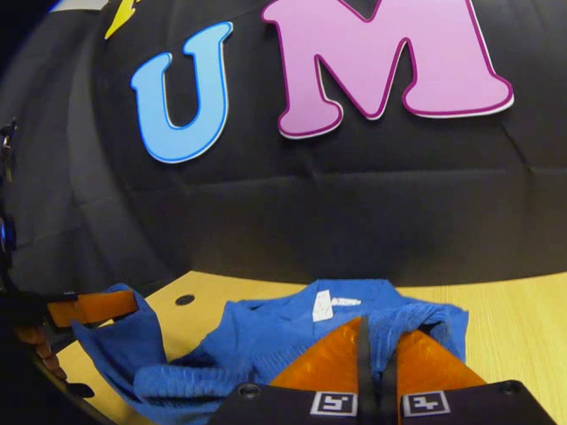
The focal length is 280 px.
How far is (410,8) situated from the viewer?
237 mm

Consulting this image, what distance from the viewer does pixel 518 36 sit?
6.97 inches

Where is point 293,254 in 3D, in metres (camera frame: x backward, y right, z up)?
(-0.526, 0.017, -0.091)

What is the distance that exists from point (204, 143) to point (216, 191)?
0.11m

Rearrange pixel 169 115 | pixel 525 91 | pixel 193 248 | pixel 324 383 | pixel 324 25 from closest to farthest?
pixel 324 383, pixel 525 91, pixel 324 25, pixel 169 115, pixel 193 248

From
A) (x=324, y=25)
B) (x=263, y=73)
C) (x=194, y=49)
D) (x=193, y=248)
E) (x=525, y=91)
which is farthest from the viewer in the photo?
(x=193, y=248)

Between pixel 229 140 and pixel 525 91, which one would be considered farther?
pixel 229 140

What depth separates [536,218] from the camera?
267mm

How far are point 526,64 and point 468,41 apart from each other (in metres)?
0.09

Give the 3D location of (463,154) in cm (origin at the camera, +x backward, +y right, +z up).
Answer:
(-29.2, 23.0, 8.8)

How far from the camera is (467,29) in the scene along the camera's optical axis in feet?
0.69

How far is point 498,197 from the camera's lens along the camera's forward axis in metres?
0.29

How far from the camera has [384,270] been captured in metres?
0.44

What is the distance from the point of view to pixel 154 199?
66.6 centimetres

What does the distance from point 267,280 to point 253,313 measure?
145mm

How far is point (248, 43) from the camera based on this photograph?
0.38m

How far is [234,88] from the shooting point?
0.43 m

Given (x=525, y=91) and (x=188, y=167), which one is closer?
(x=525, y=91)

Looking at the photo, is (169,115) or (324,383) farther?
(169,115)

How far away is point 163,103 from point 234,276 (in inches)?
18.81

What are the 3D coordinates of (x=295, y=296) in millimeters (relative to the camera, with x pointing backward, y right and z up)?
(-479, 15, -173)

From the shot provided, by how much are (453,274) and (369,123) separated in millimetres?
314

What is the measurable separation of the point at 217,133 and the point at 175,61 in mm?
232
